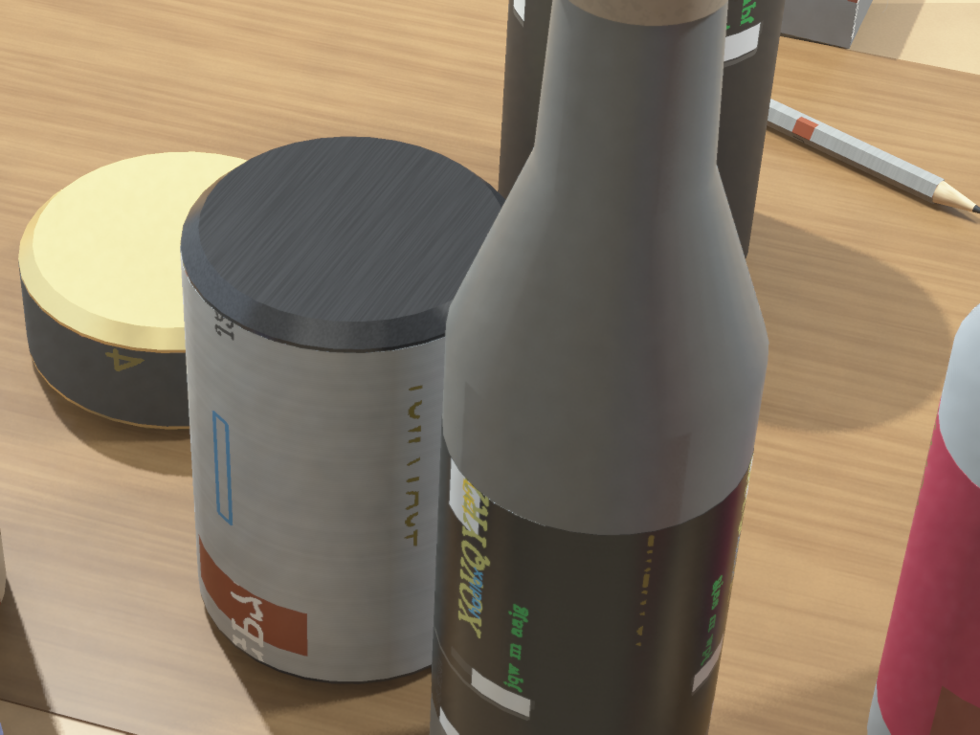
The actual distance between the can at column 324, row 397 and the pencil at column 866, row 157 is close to 28 cm.
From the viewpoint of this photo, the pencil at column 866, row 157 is 70 cm away.
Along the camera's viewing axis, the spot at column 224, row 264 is 48 cm out.
